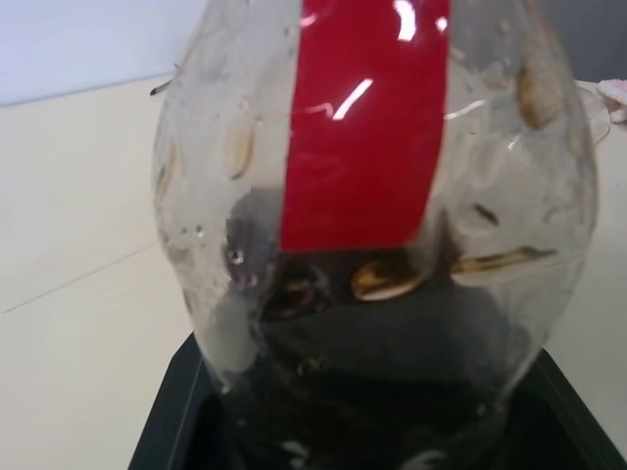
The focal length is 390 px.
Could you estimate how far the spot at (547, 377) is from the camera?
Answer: I'd say 7 centimetres.
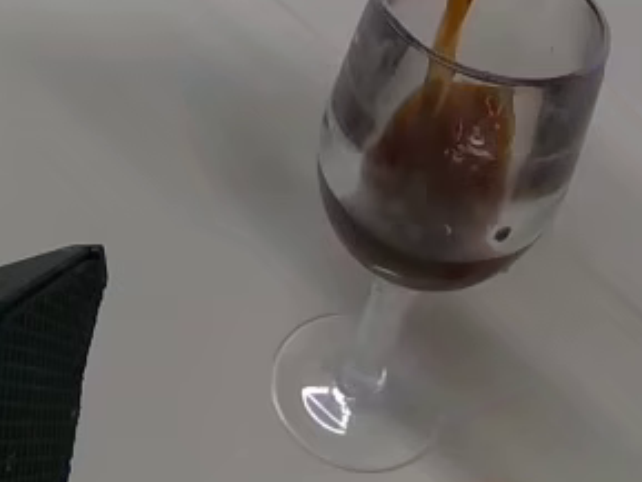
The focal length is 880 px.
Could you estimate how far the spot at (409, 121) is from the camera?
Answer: I'd say 21 centimetres.
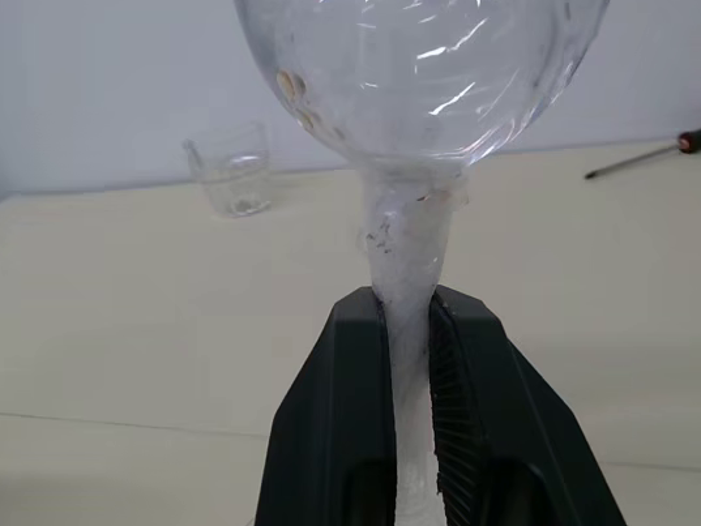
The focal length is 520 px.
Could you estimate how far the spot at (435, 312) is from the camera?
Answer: I'd say 8 centimetres.
